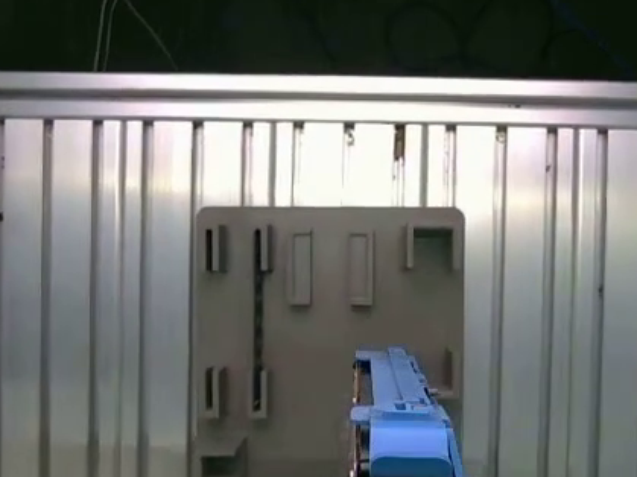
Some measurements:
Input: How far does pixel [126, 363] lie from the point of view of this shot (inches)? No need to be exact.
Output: 19
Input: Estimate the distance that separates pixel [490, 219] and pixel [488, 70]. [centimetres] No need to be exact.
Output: 94
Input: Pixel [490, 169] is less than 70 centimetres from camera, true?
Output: yes
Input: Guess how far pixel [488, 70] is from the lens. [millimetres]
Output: 1312
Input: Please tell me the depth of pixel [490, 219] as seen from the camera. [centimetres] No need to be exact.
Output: 47
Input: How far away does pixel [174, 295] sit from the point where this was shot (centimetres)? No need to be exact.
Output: 49
